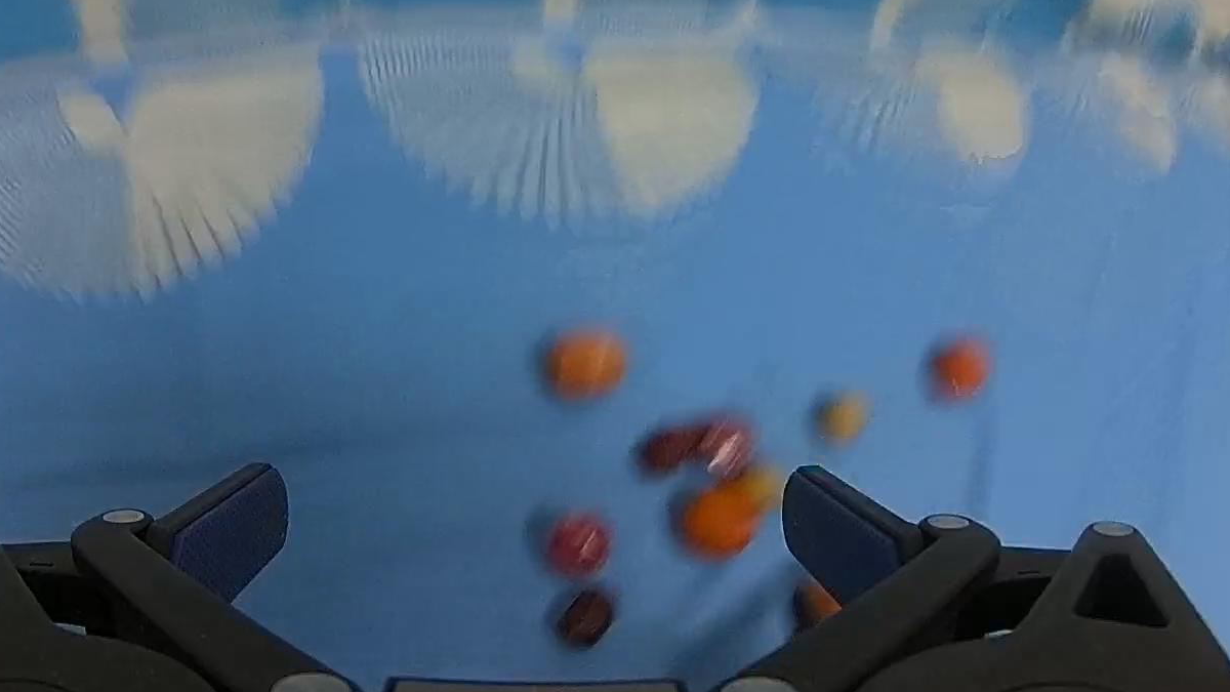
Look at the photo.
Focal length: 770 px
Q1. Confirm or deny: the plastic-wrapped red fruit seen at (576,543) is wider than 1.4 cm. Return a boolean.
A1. True

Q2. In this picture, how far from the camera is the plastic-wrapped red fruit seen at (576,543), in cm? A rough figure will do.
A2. 36 cm.

